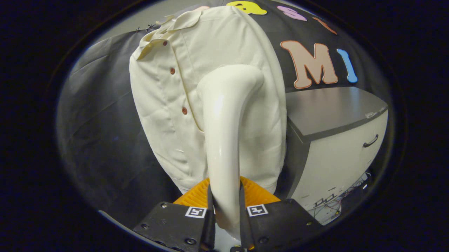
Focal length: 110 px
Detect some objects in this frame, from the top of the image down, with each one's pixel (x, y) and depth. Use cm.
cream button shirt: [167, 65], 18.1 cm
yellow foam decoration: [255, 194], 9.4 cm

